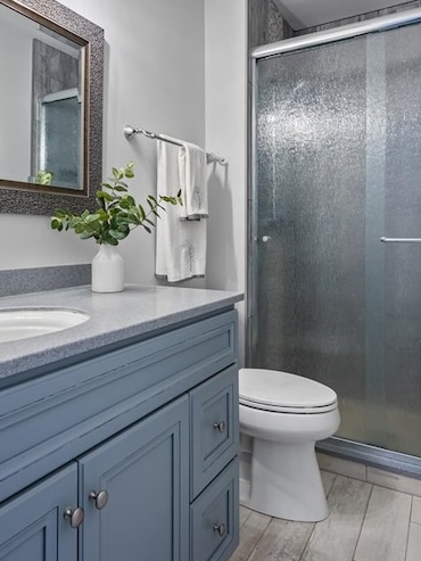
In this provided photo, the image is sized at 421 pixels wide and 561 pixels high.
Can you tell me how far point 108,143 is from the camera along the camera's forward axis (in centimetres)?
163

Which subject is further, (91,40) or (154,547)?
(91,40)

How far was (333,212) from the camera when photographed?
218 cm

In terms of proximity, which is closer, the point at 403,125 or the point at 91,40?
the point at 91,40

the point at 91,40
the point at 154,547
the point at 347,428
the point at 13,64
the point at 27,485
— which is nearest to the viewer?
the point at 27,485

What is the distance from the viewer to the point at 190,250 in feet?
6.48

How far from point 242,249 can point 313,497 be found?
112 centimetres

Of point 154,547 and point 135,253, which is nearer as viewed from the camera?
point 154,547

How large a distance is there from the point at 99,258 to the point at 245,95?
1.31 metres

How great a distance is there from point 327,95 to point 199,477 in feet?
5.96

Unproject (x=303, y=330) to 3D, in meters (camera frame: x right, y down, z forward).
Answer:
(0.45, 0.25, 2.25)

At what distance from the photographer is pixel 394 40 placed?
2.05 meters

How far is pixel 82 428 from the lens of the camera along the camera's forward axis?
77 centimetres

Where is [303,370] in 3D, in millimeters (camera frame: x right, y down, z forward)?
(452, 444, 2254)

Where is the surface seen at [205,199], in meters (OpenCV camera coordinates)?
(-0.03, -0.35, 2.00)

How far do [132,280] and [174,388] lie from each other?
82 centimetres

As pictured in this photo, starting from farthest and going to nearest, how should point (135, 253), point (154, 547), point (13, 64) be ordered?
1. point (135, 253)
2. point (13, 64)
3. point (154, 547)

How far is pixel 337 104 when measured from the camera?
217cm

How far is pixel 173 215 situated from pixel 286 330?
85cm

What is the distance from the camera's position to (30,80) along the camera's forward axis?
1303mm

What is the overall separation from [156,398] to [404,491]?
1552 mm

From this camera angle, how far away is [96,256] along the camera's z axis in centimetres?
139

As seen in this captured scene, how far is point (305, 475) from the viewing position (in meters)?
1.78
